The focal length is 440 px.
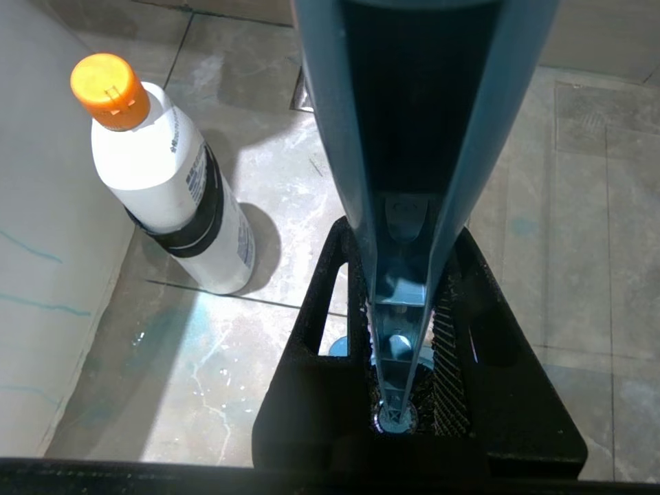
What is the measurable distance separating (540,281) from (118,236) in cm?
44.1

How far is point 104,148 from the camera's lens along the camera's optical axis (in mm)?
254

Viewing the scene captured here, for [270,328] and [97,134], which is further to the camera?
[270,328]

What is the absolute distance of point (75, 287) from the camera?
0.42m

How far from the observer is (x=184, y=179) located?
0.28 metres

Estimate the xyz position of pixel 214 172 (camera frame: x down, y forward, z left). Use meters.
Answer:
(-0.055, 0.334, 0.085)

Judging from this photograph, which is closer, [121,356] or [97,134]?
[97,134]

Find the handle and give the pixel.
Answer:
[414, 172]

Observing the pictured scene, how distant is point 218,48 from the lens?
0.57m

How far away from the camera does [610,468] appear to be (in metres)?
0.39

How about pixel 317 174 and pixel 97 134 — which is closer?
pixel 97 134

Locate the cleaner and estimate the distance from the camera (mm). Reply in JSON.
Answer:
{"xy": [170, 185], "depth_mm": 273}

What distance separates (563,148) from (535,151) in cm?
3.5

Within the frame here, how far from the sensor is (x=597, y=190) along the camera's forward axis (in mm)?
492

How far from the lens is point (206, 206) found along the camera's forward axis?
0.32 meters

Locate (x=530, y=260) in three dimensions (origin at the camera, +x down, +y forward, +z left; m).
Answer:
(0.014, 0.465, -0.217)

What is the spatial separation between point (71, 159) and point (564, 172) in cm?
50.6

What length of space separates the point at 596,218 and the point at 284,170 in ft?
1.17

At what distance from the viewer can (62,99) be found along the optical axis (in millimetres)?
358
